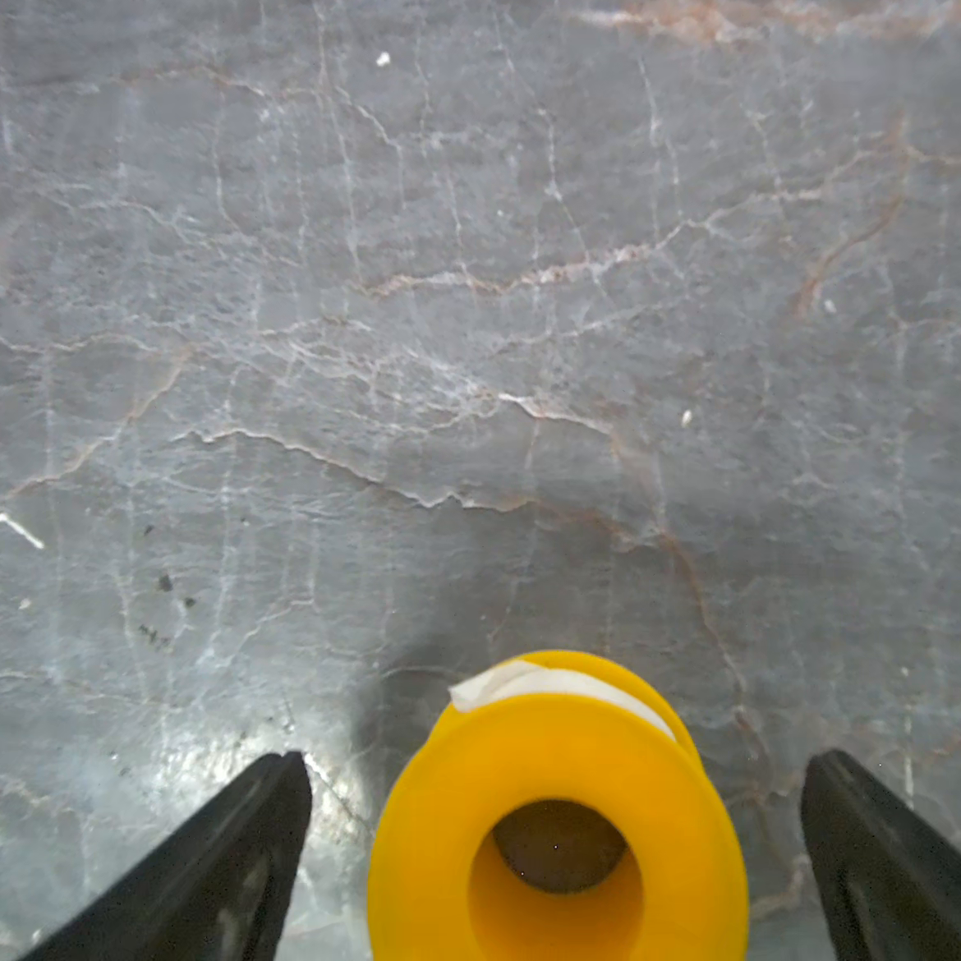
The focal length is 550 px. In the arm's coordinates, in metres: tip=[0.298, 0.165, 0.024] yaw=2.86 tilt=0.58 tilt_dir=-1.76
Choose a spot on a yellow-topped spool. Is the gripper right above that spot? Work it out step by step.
Yellow-topped spool: at (529, 750)
Where the gripper would land: (556, 780)
Error right in the image ≈ -0.004 m
Error up in the image ≈ 0.008 m
Image right, in the arm's axes = (cos(yaw), sin(yaw)) = (cos(2.86), sin(2.86)) = (-0.961, 0.278)
Image up, in the arm's axes = (-sin(yaw), cos(yaw)) = (-0.278, -0.961)
Move = error right × image right + error up × image up = -0.004 × (-0.961, 0.278) + 0.008 × (-0.278, -0.961) = (0.002, -0.009) m
New position = tip + move = (0.298, 0.165) + (0.002, -0.009) = (0.300, 0.156) m
Distance to move = √(0.002² + (-0.009)²) = 0.009 m
Lined up (within 0.02 m)? 0.009 < 0.02, so yes
